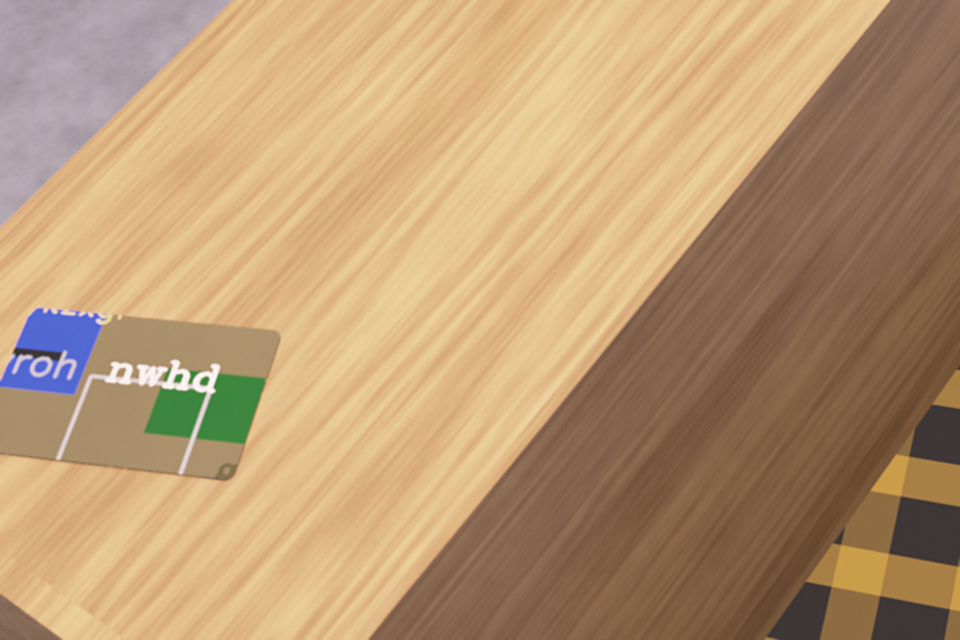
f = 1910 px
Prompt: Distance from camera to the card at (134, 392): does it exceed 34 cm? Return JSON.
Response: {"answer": true}

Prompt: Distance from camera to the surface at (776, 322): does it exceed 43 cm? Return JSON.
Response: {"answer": true}

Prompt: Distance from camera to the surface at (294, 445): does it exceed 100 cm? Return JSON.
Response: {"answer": false}

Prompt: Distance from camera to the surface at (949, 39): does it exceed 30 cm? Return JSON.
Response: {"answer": true}

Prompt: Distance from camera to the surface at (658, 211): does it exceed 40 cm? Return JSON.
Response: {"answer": true}

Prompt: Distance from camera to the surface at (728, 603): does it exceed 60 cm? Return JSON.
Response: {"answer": true}

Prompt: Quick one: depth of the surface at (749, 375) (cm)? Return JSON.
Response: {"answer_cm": 67.5}

